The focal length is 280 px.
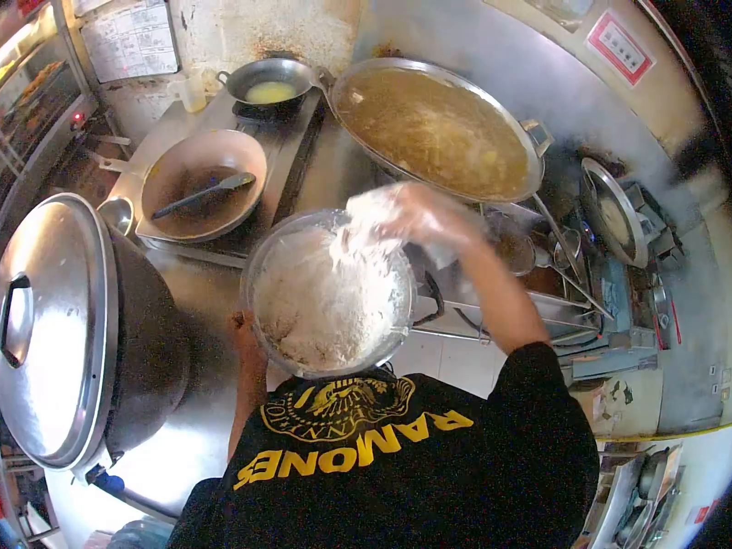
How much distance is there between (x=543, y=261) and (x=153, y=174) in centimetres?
119.6

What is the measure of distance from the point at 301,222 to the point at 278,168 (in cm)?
19.6

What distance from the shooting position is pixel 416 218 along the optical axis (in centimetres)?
33.7

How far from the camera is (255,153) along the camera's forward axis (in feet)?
1.894

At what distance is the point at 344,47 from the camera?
70.1 cm

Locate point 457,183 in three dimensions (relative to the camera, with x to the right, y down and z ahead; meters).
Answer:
(0.193, -0.188, 0.545)

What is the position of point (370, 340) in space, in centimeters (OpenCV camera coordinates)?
(1.2, 16.1, 67.4)

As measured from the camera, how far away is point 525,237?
33.92 inches

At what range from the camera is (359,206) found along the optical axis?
1.244 feet

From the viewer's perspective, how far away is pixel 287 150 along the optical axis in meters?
0.718

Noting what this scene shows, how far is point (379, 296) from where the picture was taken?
714 millimetres

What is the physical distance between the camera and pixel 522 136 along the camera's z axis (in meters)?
0.669

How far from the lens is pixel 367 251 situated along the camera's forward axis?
1.317ft

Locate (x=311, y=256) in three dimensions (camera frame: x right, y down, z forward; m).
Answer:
(-0.135, -0.045, 0.690)

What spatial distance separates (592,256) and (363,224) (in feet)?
3.521
